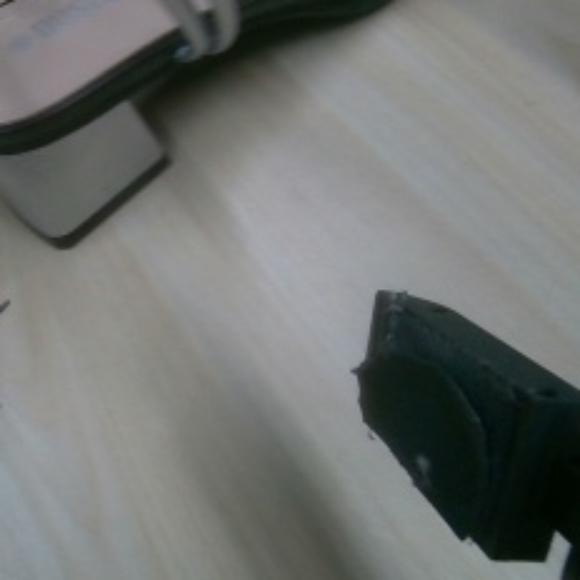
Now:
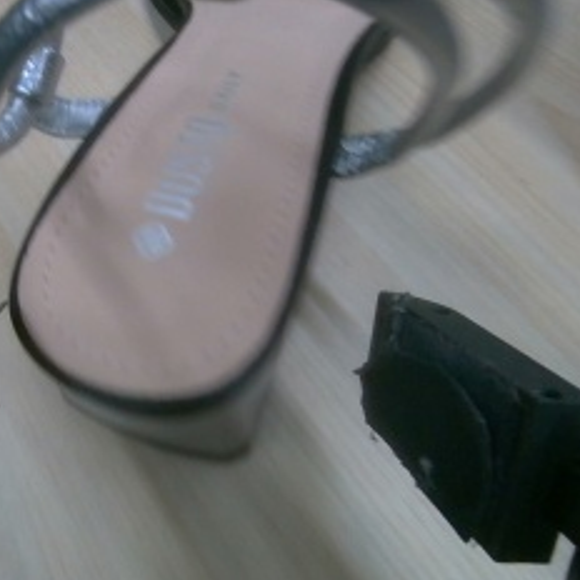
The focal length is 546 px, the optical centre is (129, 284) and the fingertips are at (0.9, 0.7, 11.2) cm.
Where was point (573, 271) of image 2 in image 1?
[575, 177]
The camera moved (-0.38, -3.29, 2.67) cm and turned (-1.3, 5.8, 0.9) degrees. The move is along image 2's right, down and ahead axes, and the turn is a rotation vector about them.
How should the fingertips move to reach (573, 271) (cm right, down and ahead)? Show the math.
In image 1: (575, 177)
Lens distortion: small
Without the rotation = (575, 177) rotated by (1.3, -5.8, -0.9) degrees = (490, 166)
Disparity in y = 166 − 271 = -105 px
Pixels from centre = 166 − 284 = -118 px
Depth = (focal length × move down − pixels from centre × move ahead) ÷ disparity = (546 × (-3.29) − (-118) × 2.67) ÷ (-105) = (-1796.34 − (-315.06)) ÷ (-105) = -1481.28 ÷ (-105) = 14.1 cm
Right of the camera = (x − centre x) × depth ÷ focal length = (573 − 129) × 14.1 ÷ 546 = 11.5 cm
Down from the camera = (y − centre y) × depth ÷ focal length = (271 − 284) × 14.1 ÷ 546 = -0.3 cm
Offset = (right, down, depth) − fingertips = (11.5, -0.3, 14.1) − (0.9, 0.7, 11.2) = (10.6, -1.0, 2.9) cm
Between the fingers? no
